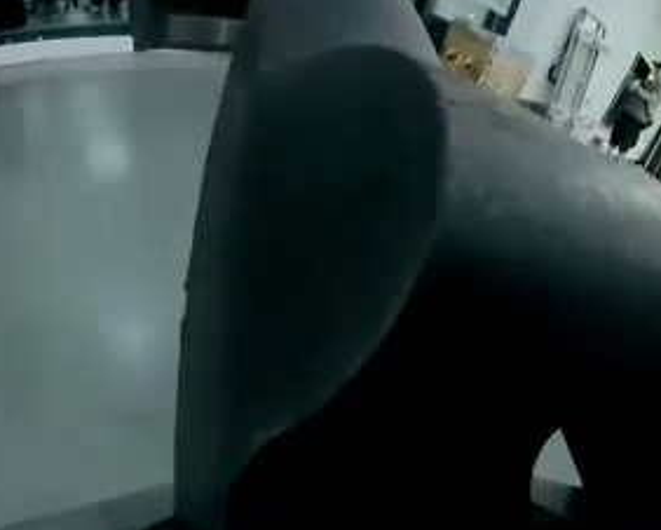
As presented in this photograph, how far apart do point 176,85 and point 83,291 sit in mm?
991

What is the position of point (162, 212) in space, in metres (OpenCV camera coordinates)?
(-0.305, -0.098, 0.619)

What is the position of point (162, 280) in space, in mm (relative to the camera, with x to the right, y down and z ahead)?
(-249, 21, 504)

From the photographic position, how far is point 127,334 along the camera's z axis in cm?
42.4

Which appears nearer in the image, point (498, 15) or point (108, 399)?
point (108, 399)

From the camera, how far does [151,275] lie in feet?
1.66

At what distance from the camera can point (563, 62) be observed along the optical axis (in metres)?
2.48

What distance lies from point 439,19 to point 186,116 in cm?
212.7

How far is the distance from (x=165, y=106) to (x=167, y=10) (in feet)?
2.86

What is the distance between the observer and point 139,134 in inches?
32.35

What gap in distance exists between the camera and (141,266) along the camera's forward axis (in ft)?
1.69

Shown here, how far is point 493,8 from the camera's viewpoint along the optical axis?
7.508 ft

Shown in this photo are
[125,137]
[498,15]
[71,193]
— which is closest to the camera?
[71,193]

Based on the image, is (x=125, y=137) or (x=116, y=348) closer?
(x=116, y=348)

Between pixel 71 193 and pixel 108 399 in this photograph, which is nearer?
pixel 108 399

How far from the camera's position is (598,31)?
7.868 ft

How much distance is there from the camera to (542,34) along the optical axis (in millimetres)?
2266

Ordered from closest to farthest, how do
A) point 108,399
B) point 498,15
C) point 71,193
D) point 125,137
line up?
point 108,399 → point 71,193 → point 125,137 → point 498,15

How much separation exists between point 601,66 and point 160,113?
3961 millimetres

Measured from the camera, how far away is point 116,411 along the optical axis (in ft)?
1.14

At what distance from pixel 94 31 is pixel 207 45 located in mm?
543

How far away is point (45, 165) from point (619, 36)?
4732mm

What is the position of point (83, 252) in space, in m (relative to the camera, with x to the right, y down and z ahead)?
(-0.390, -0.024, 0.505)
